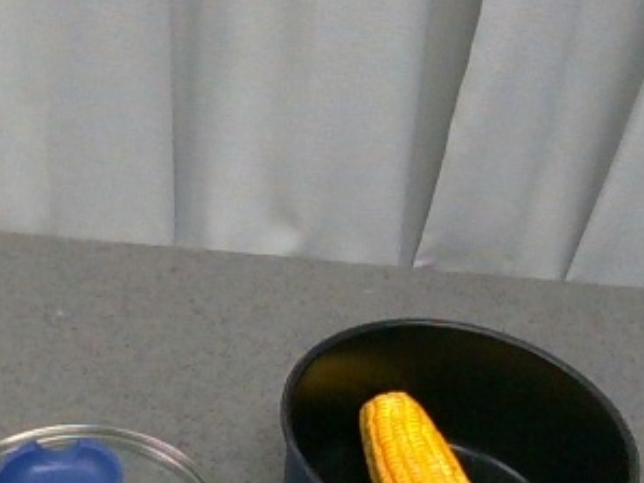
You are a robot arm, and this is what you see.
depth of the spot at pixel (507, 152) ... 664mm
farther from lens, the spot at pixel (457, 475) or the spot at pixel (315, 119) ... the spot at pixel (315, 119)
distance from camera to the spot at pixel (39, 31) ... 629mm
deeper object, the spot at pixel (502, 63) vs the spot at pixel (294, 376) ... the spot at pixel (502, 63)
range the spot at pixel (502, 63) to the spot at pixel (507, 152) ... 72mm
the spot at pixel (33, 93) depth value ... 656mm
